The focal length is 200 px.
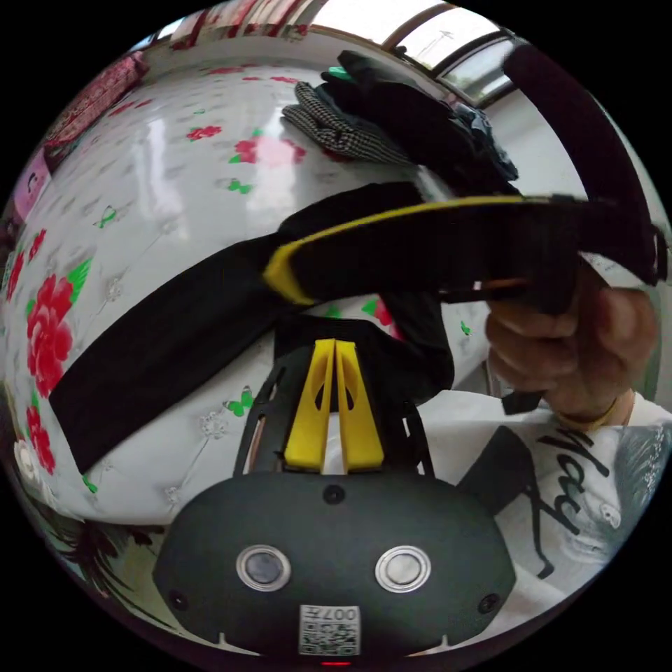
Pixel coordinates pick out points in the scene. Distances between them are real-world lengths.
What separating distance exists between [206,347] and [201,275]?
90mm

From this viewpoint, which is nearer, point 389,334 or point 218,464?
point 218,464

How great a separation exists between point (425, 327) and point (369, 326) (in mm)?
112

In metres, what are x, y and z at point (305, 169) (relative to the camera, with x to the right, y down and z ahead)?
(-0.062, -0.325, 0.284)

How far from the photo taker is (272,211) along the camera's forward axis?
0.825 feet

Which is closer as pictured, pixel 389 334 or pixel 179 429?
pixel 179 429

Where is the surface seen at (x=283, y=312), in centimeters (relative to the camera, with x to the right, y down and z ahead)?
(-6.8, -3.6, 23.8)

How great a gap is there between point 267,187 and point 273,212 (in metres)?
0.061

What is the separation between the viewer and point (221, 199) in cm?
22.3

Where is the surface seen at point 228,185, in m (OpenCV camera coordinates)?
(-0.178, -0.252, 0.229)

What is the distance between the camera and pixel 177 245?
0.638 feet

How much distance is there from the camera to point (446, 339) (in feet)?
1.103

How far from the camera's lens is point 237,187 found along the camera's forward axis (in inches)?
9.24

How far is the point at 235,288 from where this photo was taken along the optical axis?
215 millimetres

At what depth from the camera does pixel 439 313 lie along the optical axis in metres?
0.342

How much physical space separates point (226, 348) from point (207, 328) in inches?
1.31

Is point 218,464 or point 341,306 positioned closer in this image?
point 218,464

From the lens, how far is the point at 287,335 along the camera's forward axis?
239 mm

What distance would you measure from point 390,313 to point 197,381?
283 millimetres

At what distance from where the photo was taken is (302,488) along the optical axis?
4.7 cm
